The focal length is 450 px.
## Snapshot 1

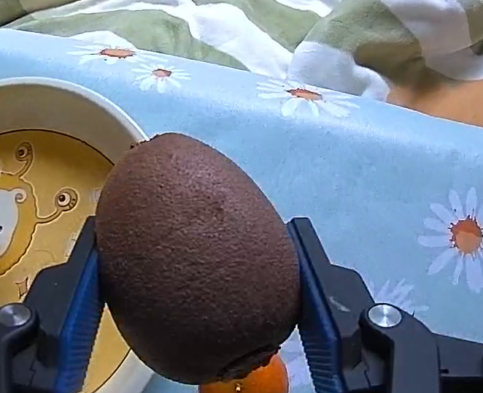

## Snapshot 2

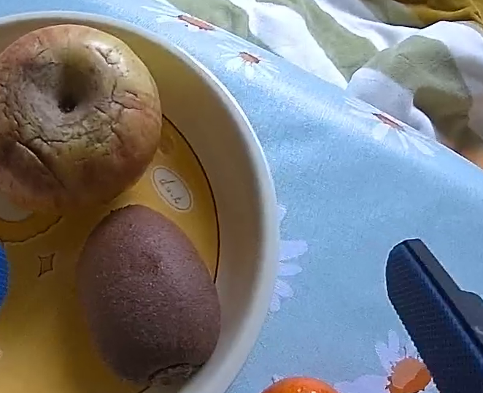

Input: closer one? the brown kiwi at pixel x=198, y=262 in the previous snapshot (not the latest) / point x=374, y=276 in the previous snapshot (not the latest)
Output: the brown kiwi at pixel x=198, y=262 in the previous snapshot (not the latest)
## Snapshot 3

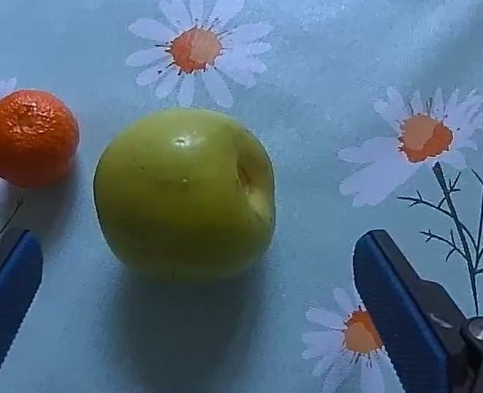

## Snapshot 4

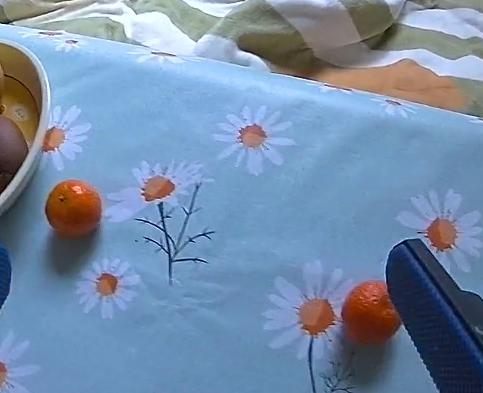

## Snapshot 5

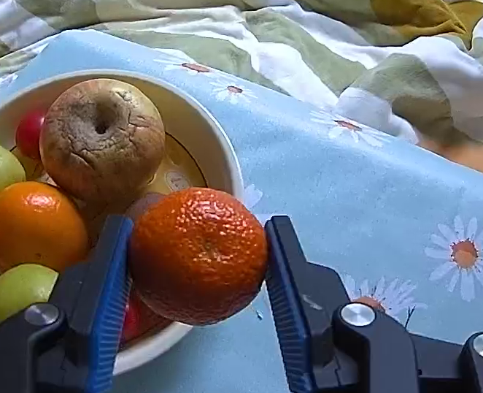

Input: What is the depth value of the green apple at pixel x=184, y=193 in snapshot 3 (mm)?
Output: 109mm
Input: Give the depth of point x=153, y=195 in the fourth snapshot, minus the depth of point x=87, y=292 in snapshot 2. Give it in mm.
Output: 155mm
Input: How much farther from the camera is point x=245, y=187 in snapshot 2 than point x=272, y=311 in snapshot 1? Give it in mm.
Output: 77mm
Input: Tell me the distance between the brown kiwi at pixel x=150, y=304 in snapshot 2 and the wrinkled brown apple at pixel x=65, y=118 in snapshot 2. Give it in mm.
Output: 67mm
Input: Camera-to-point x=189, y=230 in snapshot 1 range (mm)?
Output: 96mm
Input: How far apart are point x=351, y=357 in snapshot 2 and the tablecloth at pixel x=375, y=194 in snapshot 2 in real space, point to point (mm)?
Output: 78mm
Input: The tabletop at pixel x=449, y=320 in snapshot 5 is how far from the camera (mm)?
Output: 241mm
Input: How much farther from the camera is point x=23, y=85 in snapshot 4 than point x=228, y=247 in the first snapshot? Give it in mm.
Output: 239mm
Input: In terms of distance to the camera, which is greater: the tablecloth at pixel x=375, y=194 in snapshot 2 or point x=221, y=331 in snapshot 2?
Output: the tablecloth at pixel x=375, y=194 in snapshot 2
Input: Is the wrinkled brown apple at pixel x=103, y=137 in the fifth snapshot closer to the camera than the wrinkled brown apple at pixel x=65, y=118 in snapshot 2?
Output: nope
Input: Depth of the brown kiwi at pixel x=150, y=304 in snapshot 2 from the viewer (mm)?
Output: 139mm
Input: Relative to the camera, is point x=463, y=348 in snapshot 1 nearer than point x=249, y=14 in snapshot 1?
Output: yep
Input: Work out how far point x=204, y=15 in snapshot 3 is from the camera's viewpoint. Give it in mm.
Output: 183mm
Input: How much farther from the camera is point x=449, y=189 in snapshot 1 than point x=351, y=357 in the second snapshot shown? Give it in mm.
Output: 42mm
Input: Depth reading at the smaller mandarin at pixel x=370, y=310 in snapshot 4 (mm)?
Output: 229mm
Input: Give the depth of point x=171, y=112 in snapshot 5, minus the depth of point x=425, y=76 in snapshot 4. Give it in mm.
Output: -243mm
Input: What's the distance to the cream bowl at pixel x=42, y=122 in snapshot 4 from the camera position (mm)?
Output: 285mm
